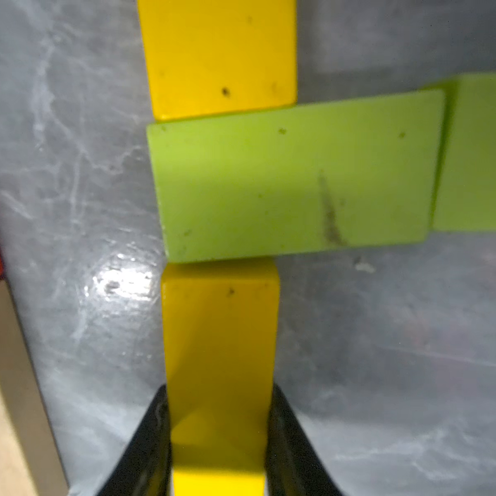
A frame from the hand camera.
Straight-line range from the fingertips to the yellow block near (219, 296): 0.047 m.
